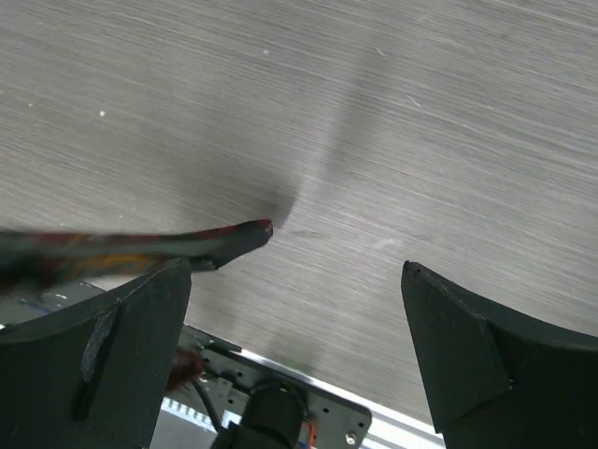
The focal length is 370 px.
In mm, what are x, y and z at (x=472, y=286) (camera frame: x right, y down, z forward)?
(158, 57, 334)

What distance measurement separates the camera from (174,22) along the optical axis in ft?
1.041

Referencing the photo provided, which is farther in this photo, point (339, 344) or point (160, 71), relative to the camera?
point (339, 344)

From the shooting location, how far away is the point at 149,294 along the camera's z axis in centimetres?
10.9

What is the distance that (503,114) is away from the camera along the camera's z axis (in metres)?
0.291

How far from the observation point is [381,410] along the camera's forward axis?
0.387 meters

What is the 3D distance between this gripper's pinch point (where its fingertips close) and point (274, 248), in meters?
0.211

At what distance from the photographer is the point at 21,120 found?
0.370 m

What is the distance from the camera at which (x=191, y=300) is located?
15.47 inches

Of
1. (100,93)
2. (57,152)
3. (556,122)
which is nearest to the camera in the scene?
(556,122)

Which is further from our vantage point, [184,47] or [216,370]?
[216,370]

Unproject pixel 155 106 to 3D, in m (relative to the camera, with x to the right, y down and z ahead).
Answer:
(-0.136, -0.110, 0.341)

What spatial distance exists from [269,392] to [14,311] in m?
0.331

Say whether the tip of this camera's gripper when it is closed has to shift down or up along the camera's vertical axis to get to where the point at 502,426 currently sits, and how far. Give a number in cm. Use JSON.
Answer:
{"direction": "down", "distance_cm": 2.5}

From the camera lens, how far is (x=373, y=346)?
36.9cm

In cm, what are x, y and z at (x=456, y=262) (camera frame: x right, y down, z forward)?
(14.1, 3.5, 33.0)

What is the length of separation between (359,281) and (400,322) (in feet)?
0.190

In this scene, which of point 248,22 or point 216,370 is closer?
point 248,22

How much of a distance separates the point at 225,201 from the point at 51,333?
11.37 inches

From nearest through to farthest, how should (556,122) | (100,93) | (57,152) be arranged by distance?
(556,122) → (100,93) → (57,152)

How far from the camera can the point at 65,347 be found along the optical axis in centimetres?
7.1

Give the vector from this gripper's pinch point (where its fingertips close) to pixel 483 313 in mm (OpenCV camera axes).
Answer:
(48, 4, -61)

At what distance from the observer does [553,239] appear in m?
0.309

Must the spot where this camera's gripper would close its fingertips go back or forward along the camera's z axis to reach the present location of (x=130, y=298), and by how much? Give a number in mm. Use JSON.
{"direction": "back", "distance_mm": 51}

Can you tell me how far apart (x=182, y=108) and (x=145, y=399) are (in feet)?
0.939

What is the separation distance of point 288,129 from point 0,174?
32.3 centimetres

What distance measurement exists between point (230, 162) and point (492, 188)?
0.233 metres
